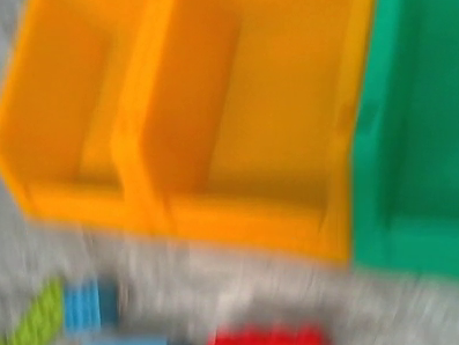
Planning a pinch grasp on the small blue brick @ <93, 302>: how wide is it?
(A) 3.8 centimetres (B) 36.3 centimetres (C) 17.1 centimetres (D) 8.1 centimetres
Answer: (A) 3.8 centimetres
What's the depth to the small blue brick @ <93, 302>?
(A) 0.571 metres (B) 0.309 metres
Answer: (B) 0.309 metres
